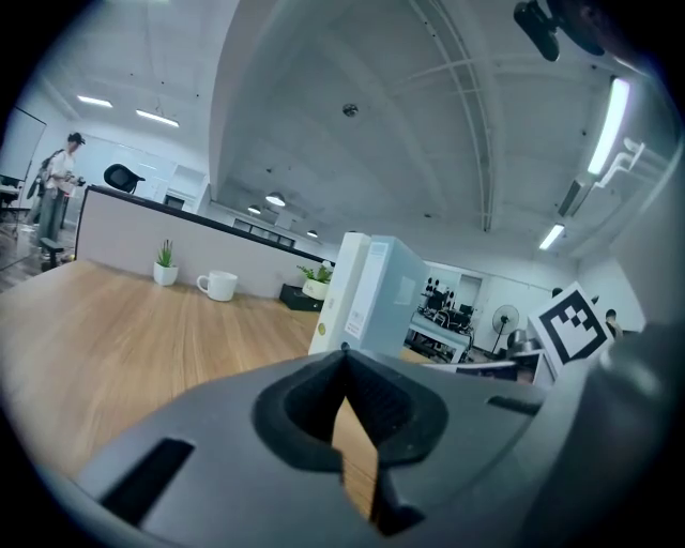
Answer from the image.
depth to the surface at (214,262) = 0.52 meters.
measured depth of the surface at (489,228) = 3.66 meters.
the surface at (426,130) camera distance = 1.97 meters.
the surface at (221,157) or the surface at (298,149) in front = The surface at (221,157).
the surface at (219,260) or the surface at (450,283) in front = The surface at (219,260).
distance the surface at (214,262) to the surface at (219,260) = 0.02 meters.
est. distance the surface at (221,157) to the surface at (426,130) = 3.54 meters.
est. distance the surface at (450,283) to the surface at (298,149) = 6.33 meters.
